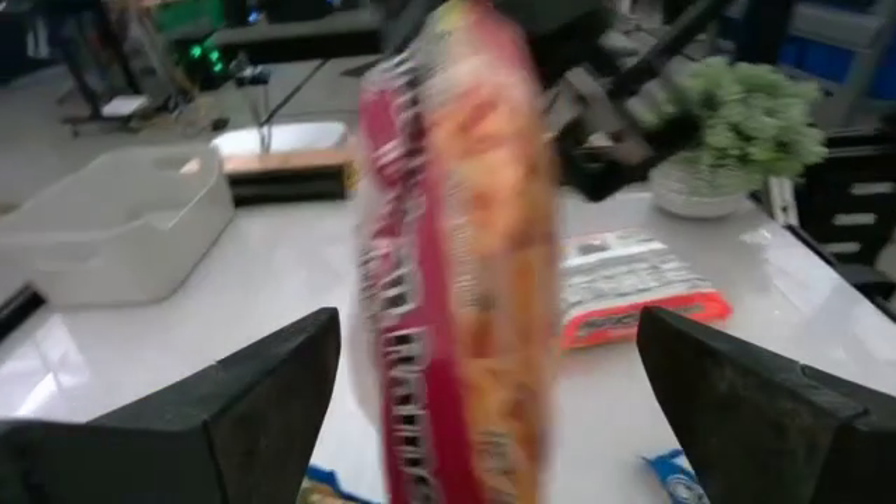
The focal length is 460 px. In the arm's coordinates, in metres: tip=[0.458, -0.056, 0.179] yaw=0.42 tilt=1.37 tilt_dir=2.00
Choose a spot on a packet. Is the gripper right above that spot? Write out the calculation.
Packet: at (458, 168)
Spot straight below the gripper: (493, 335)
Error right in the picture ≈ -0.006 m
Error up in the picture ≈ -0.005 m (measured parallel to the ground, though from here the point appears above the landing spot)
Picture right, in the arm's axes = (cos(yaw), sin(yaw)) = (cos(0.42), sin(0.42)) = (0.913, 0.408)
Picture up, in the arm's axes = (-sin(yaw), cos(yaw)) = (-0.408, 0.913)
Move = error right × picture right + error up × picture up = -0.006 × (0.913, 0.408) + (-0.005) × (-0.408, 0.913) = (-0.003, -0.007) m
Goal = tip + move = (0.458, -0.056) + (-0.003, -0.007) = (0.455, -0.063) m
Distance to move = √((-0.003)² + (-0.007)²) = 0.008 m
Lined up (within 0.02 m)? 0.008 < 0.02, so yes
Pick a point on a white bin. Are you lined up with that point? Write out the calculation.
White bin: at (107, 238)
Spot straight below the gripper: (493, 335)
Error right in the picture ≈ -0.300 m
Error up in the picture ≈ 0.238 m
Picture right, in the arm's axes = (cos(yaw), sin(yaw)) = (cos(0.42), sin(0.42)) = (0.913, 0.408)
Picture up, in the arm's axes = (-sin(yaw), cos(yaw)) = (-0.408, 0.913)
Move = error right × picture right + error up × picture up = -0.300 × (0.913, 0.408) + 0.238 × (-0.408, 0.913) = (-0.371, 0.095) m
Goal = tip + move = (0.458, -0.056) + (-0.371, 0.095) = (0.087, 0.039) m
Distance to move = √((-0.371)² + 0.095²) = 0.383 m
Lined up (within 0.02 m)? 0.383 ≥ 0.02, so no
